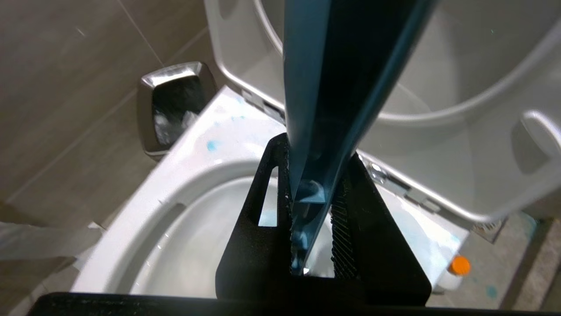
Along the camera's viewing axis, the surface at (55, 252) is 0.70 m out.
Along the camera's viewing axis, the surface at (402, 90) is 0.27 m out.
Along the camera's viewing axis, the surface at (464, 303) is 0.66 m out.
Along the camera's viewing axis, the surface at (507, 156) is 0.23 m out.
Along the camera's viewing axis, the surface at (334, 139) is 0.07 m out.
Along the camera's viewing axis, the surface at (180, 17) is 0.67 m out.
